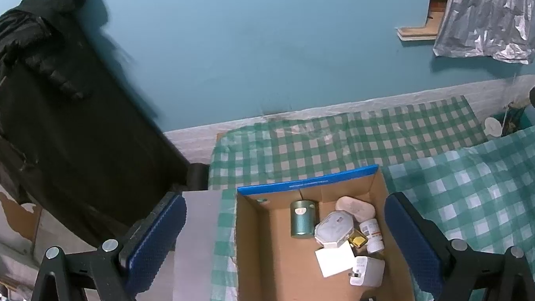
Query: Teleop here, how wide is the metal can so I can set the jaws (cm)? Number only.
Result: 4.8
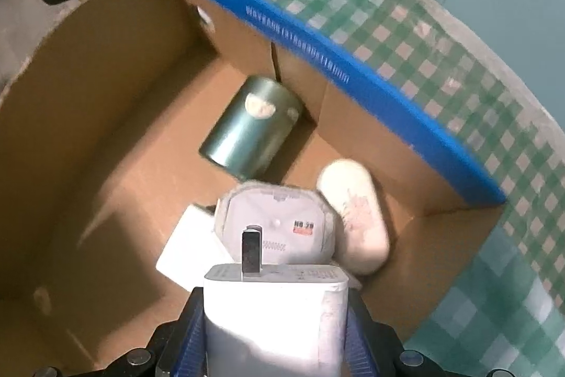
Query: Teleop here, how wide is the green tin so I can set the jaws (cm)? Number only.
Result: 4.1
